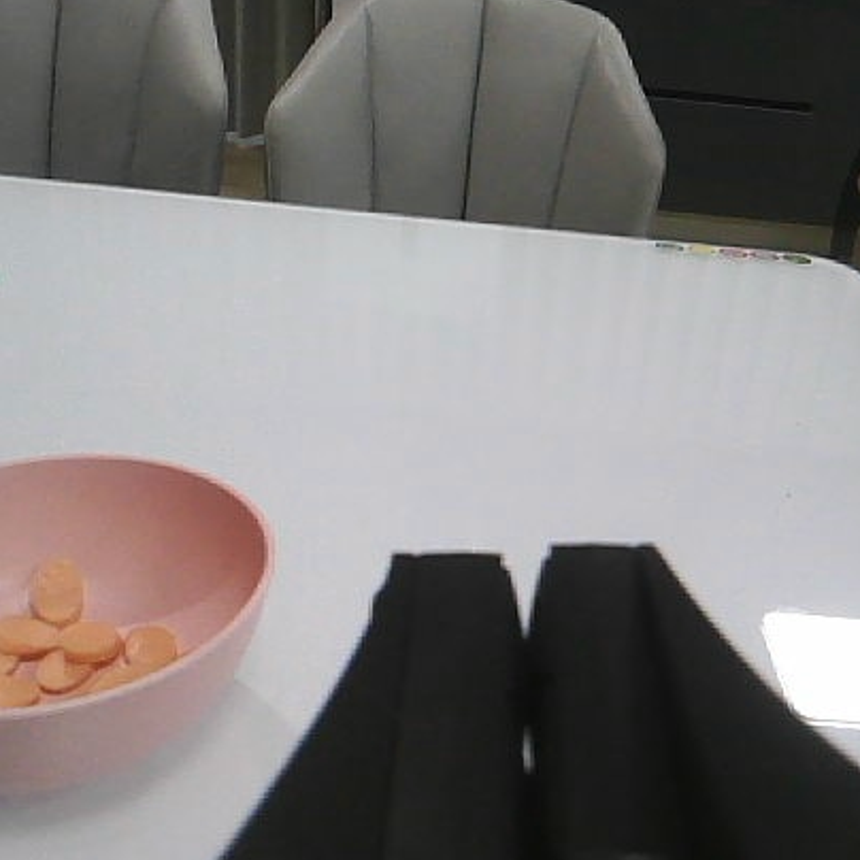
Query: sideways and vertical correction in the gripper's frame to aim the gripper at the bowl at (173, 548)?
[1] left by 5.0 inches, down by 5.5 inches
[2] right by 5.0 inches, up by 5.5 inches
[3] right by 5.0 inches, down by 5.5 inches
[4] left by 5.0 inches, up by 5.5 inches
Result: [1] left by 5.0 inches, down by 5.5 inches
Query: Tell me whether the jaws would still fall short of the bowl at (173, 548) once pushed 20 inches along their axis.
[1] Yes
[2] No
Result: [2] No
